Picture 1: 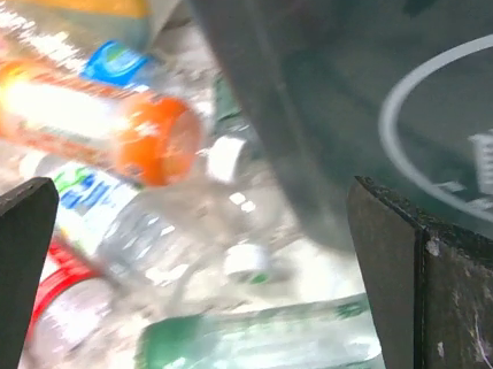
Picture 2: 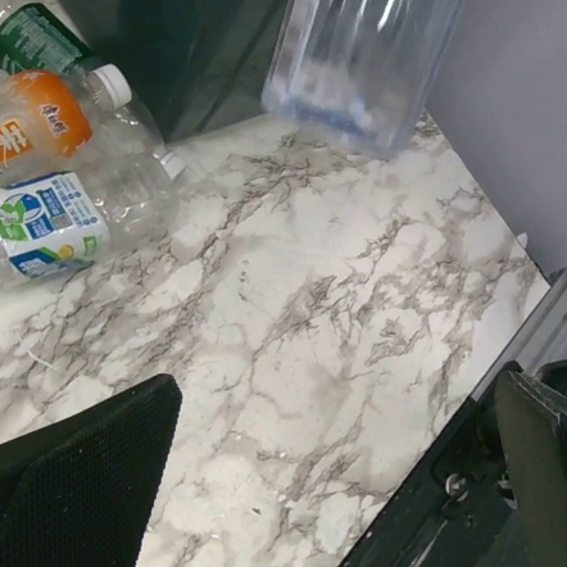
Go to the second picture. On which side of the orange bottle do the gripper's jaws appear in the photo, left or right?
right
